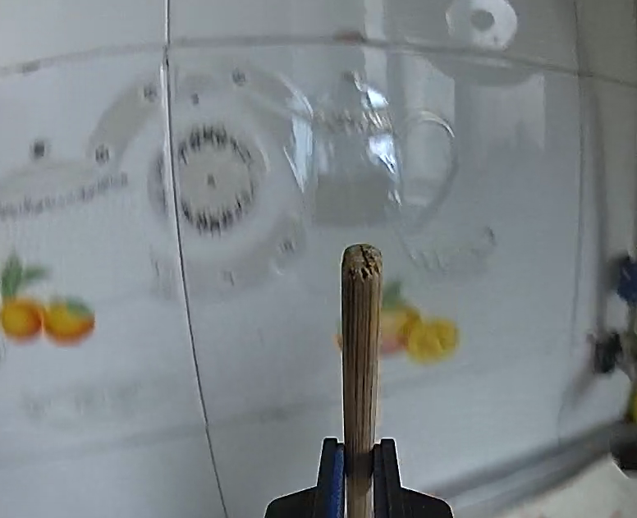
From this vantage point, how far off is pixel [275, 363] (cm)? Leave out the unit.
33.7
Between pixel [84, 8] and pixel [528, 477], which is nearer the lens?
pixel [84, 8]
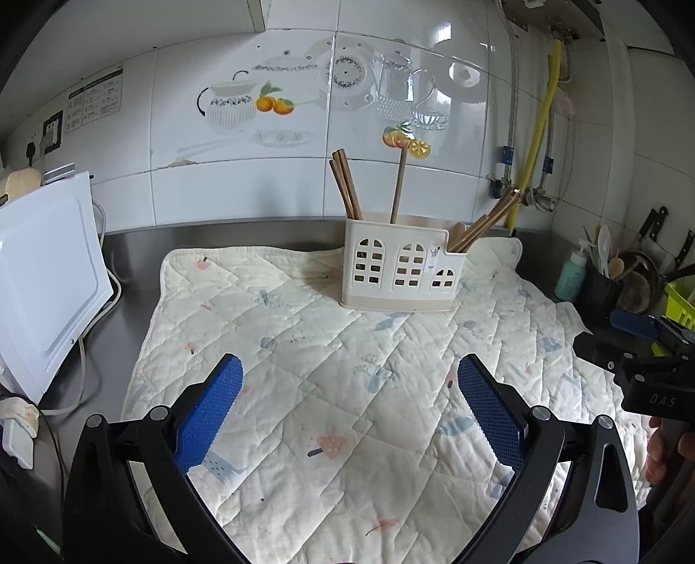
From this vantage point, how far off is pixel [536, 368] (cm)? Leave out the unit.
30.4
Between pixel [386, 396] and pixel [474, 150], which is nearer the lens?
pixel [386, 396]
